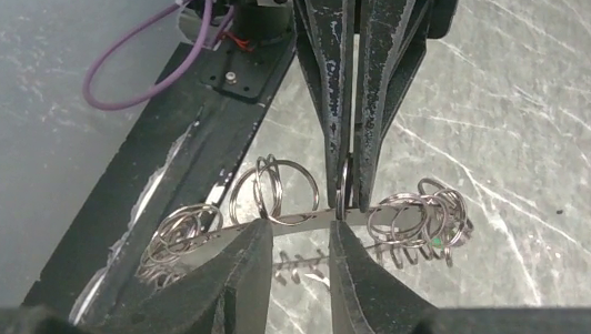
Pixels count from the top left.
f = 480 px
- spatial distance the surface at (26, 270) to the surface at (117, 185) (centimetres): 11
- 3D distance between the surface at (156, 100) and the surface at (84, 163) (centimetres): 10
- measured depth of the surface at (117, 185) (centimetres): 48
- depth reading for the surface at (84, 163) (centimetres): 49
- the surface at (26, 270) distance to camera (centimetres): 44
- 3D distance between the surface at (59, 171) and the surface at (478, 291) (centimetres): 42
- distance from camera to the surface at (478, 291) (centimetres): 43
- excess range of the surface at (156, 100) relative to the surface at (80, 233) (centimetres): 7
